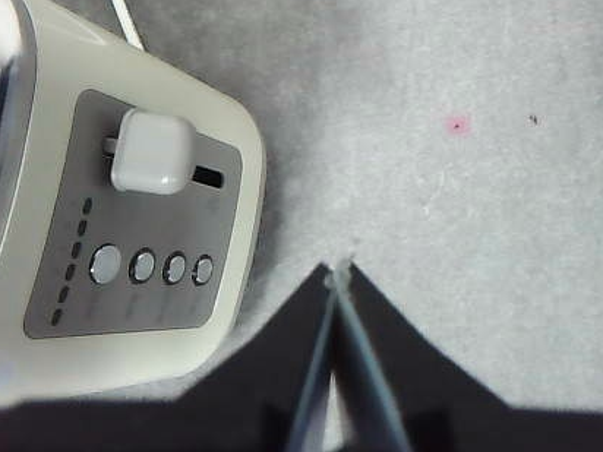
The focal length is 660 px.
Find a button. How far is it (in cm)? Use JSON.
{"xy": [107, 259], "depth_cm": 23.8}
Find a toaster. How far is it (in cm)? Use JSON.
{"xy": [65, 186], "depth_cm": 21.8}
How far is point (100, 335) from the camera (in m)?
0.240
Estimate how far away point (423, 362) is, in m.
0.091
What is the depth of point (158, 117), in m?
0.218
